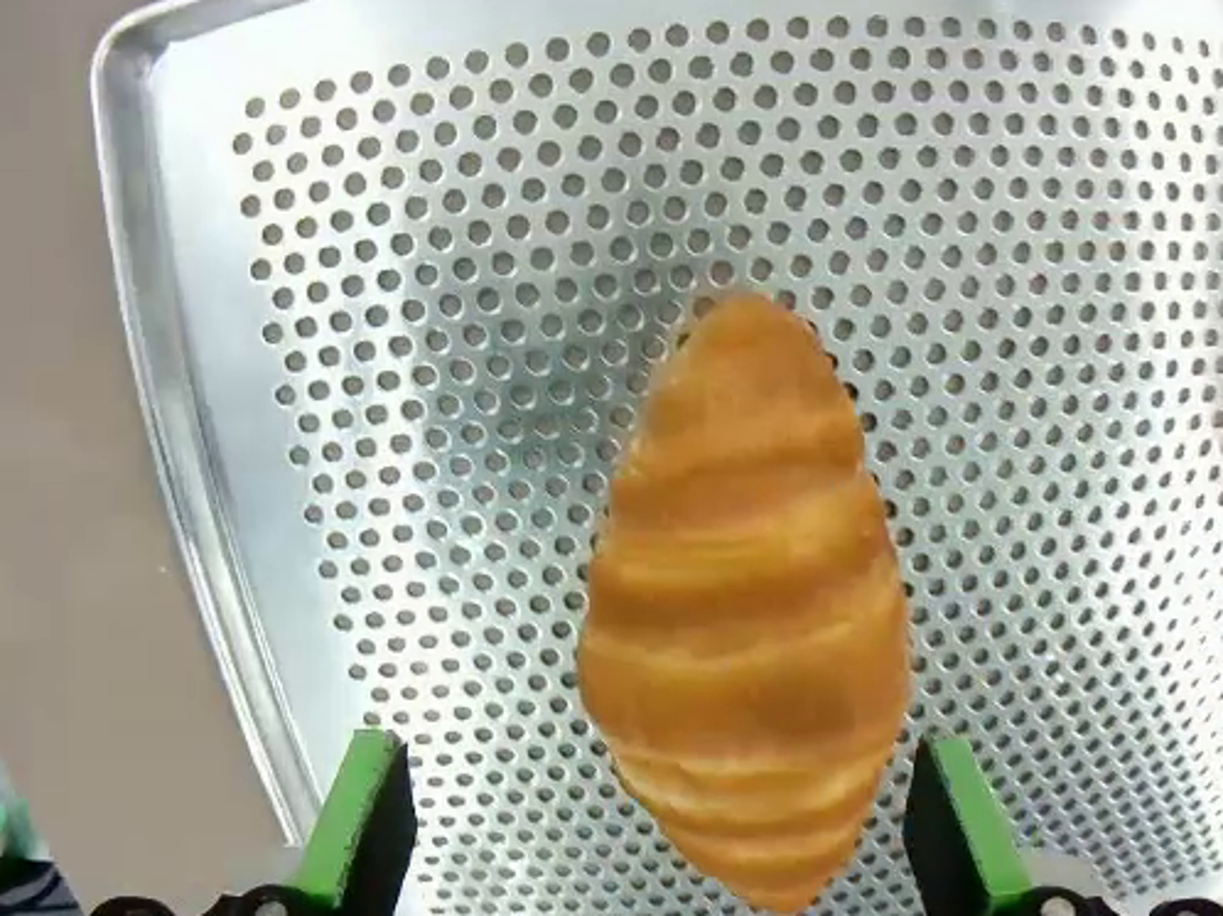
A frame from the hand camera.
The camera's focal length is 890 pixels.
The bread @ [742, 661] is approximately 6.3 centimeters in width.
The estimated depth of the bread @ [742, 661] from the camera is 15.9 centimeters.
